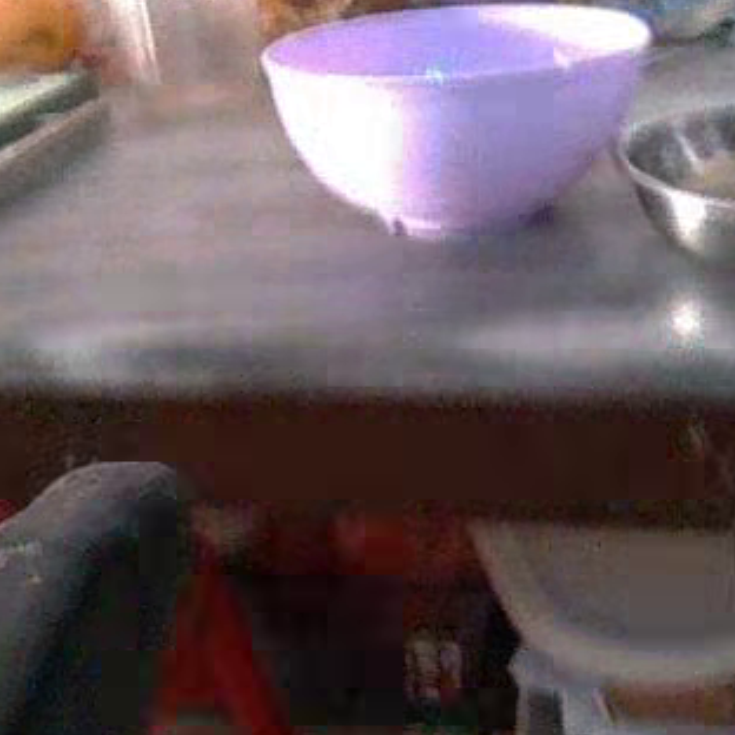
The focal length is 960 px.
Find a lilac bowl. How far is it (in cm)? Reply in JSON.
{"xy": [453, 118], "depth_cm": 29.8}
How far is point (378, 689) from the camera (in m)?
1.015
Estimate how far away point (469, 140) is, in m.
0.304
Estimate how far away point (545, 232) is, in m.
0.348
